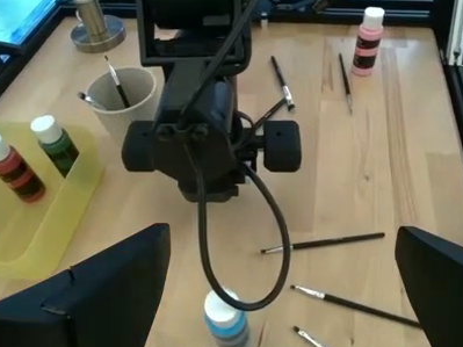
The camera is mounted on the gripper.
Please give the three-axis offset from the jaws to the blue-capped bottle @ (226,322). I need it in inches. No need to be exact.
1 inch to the left, 6 inches down, 5 inches forward
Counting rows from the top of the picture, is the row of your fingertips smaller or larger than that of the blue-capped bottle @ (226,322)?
smaller
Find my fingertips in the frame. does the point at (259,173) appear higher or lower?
higher
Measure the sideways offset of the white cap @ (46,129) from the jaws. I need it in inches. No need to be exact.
9 inches to the left
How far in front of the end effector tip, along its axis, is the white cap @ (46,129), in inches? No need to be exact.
around 12 inches
